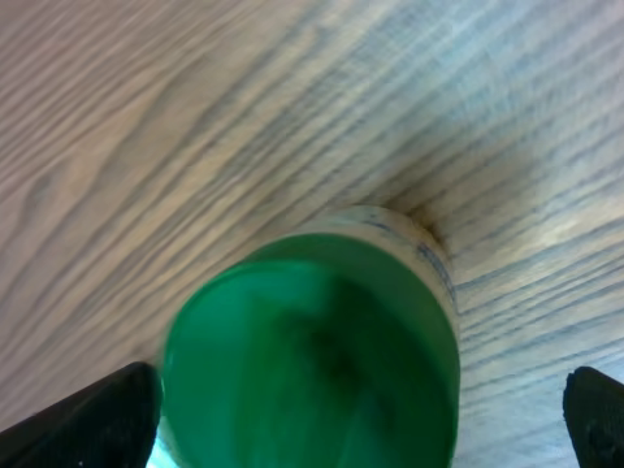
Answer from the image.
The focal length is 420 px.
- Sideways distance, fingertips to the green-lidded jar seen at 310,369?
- Left by 1.1 centimeters
